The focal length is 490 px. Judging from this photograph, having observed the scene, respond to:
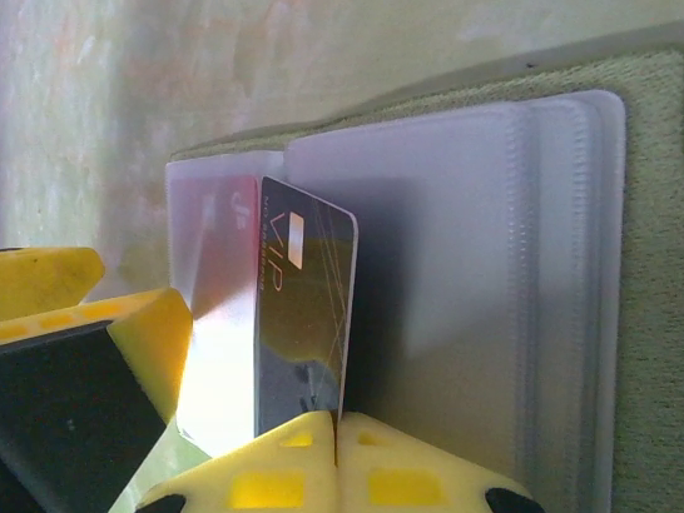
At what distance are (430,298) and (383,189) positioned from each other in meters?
0.023

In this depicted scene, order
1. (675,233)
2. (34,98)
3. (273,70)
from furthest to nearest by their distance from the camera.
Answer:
(34,98) → (273,70) → (675,233)

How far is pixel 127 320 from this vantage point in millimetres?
127

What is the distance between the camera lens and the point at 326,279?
97mm

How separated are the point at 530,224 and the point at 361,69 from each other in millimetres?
55

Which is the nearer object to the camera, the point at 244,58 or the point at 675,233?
the point at 675,233

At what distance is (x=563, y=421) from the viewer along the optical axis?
8.1 cm

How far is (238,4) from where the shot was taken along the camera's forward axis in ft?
0.469

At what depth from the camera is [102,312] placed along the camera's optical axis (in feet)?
0.438

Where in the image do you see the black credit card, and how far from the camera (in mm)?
(305, 310), 105 mm

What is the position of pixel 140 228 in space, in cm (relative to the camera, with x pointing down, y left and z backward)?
(-1.2, 8.6, -20.6)

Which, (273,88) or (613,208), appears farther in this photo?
(273,88)

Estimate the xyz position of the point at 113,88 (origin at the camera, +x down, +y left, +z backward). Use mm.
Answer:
(-78, 106, -221)

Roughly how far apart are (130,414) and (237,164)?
0.073m

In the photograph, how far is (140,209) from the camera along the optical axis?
0.205 m

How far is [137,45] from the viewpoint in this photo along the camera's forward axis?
0.649ft

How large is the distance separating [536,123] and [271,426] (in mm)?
91

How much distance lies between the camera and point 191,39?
165 millimetres
